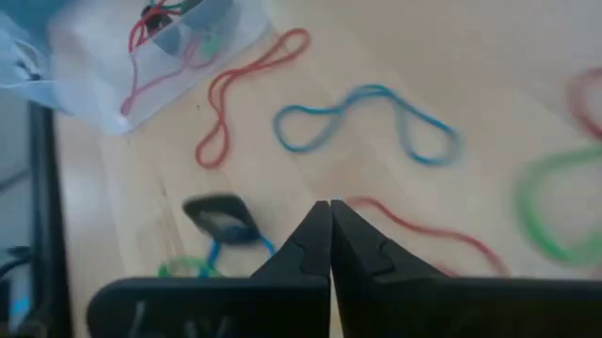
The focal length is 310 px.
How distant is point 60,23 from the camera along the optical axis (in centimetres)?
38.6

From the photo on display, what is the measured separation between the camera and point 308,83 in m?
0.23

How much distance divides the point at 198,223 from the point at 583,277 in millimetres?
201

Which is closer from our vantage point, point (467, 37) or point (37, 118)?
point (467, 37)

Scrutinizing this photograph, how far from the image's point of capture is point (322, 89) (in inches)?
8.87

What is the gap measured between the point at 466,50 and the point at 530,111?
5.9cm

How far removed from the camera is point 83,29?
36.3 centimetres

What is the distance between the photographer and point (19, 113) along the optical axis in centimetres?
32.8

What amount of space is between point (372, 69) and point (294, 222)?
0.403 ft

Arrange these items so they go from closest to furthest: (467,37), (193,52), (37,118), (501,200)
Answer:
(501,200), (467,37), (193,52), (37,118)

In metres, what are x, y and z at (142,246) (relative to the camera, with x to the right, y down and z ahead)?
(-0.110, 0.055, 0.214)

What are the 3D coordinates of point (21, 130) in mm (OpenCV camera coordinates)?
(-288, -40, 314)

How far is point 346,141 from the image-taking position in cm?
20.2

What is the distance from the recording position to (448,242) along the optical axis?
0.526ft

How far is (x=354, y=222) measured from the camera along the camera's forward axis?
86 mm

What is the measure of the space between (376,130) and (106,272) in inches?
8.32

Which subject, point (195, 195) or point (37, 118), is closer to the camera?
point (195, 195)

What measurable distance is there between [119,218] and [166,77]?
131 mm

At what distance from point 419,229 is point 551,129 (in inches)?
3.67

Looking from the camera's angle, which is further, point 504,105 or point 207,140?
point 207,140

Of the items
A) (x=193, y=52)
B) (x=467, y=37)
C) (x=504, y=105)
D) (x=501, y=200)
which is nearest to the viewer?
(x=501, y=200)

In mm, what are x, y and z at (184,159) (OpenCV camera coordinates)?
(-88, -7, 236)

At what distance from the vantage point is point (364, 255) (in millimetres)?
68
